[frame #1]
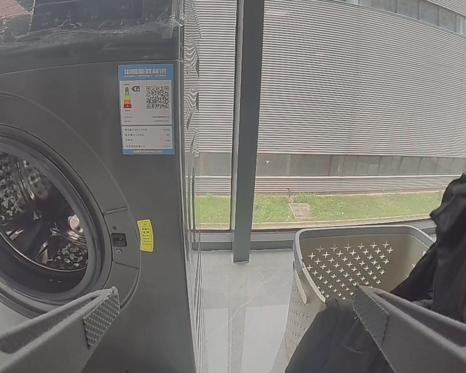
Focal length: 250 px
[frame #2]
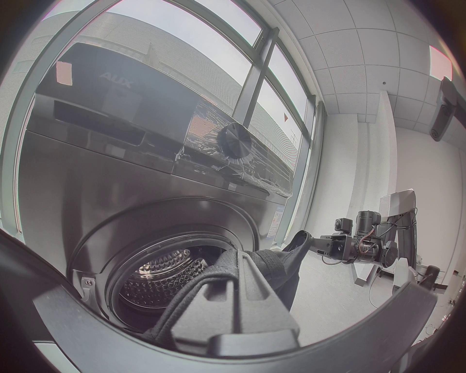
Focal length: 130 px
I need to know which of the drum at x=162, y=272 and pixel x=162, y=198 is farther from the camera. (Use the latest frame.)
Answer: drum at x=162, y=272
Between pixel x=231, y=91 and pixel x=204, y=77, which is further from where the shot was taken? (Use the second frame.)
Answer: pixel x=231, y=91
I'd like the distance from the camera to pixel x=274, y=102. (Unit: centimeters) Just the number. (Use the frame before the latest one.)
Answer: 93.1
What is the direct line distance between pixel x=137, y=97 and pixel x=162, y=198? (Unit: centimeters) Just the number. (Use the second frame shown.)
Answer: 12.6
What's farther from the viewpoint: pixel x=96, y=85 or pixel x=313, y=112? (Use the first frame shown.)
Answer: pixel x=313, y=112
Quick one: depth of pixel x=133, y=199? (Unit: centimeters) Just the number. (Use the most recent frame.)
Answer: 12.8
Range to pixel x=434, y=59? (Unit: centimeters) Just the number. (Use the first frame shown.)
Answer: 88.6
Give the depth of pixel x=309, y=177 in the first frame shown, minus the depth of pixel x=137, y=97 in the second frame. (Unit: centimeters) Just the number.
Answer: 96.8
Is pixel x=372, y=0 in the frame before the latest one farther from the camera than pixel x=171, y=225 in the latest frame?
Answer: yes
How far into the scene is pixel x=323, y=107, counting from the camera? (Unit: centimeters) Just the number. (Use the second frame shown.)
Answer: 187.8
